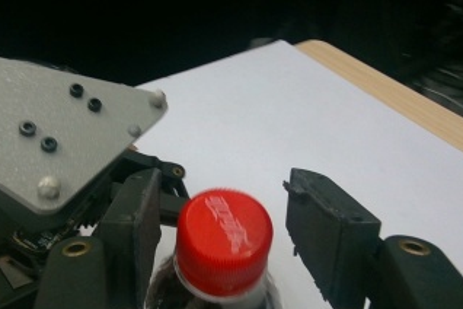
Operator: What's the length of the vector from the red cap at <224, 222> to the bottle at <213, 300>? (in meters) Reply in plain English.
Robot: distance from the red cap at <224, 222> to the bottle at <213, 300> is roughly 0.025 meters
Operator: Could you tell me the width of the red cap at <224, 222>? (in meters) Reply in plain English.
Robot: The red cap at <224, 222> measures 0.025 meters across.
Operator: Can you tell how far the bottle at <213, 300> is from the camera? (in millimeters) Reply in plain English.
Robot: In this image, the depth of the bottle at <213, 300> is roughly 92 millimeters.
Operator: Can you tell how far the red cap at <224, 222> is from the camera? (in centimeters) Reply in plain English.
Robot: Measured from the camera, the red cap at <224, 222> is 8.6 centimeters away.
